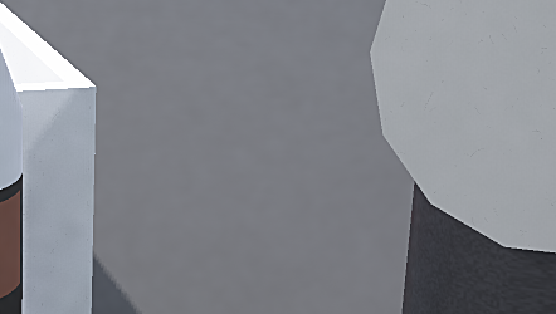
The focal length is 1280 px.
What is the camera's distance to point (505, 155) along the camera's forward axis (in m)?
0.355

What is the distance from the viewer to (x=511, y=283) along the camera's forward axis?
1.262 ft

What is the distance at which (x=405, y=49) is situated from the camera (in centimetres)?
35.2

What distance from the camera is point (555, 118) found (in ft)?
1.147

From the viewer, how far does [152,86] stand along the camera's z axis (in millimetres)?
1012

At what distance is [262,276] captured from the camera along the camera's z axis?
66.8cm

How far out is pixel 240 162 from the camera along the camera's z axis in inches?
33.21

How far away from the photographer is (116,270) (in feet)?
2.178

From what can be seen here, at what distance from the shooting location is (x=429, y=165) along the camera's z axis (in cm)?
36.0
